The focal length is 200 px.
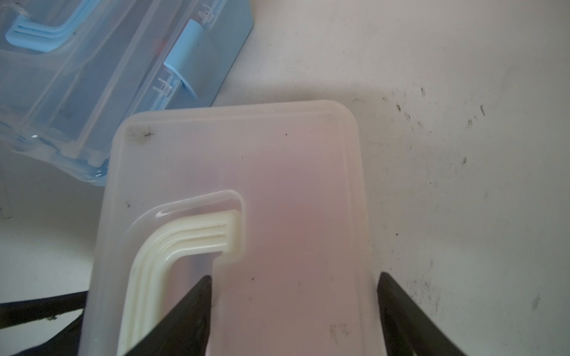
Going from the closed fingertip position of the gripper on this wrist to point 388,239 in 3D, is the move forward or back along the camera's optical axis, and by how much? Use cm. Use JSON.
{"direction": "forward", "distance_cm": 11.9}

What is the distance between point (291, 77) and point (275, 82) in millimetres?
22

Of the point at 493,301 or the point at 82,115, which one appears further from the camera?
the point at 493,301

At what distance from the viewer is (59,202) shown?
23.9 centimetres

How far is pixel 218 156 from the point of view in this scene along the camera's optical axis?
0.367 feet

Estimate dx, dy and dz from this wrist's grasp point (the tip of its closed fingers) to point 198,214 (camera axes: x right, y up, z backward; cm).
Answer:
(-4.9, 3.1, -1.3)

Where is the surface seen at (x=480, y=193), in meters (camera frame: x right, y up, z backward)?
(0.214, -0.018, -0.220)

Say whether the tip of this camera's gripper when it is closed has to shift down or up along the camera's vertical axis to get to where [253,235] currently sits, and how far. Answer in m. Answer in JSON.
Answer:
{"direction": "up", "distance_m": 0.021}

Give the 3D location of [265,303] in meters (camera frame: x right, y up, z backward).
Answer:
(-0.011, -0.058, -0.097)

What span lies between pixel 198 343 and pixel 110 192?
89 mm

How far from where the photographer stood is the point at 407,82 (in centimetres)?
25.4

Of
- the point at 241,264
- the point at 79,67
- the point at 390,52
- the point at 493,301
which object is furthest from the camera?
the point at 390,52

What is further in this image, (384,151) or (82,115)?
(384,151)

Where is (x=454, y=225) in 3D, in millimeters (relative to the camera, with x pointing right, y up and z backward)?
(180, -50, -214)

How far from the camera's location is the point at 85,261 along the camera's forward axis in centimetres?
22.3

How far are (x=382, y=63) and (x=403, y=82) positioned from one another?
36mm

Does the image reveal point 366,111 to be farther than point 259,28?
No

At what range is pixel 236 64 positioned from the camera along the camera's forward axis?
270mm

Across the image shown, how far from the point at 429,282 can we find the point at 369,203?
0.303 feet

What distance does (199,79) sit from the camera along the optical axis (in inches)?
8.28

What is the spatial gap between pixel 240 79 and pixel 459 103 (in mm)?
277

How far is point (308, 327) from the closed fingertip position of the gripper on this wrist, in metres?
0.019

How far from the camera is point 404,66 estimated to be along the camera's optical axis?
25.9 cm

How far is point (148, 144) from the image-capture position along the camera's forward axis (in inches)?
4.62

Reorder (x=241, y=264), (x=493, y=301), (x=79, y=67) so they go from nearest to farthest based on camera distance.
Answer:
(x=241, y=264) < (x=79, y=67) < (x=493, y=301)

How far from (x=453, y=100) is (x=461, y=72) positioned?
0.133ft

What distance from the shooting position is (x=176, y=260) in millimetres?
106
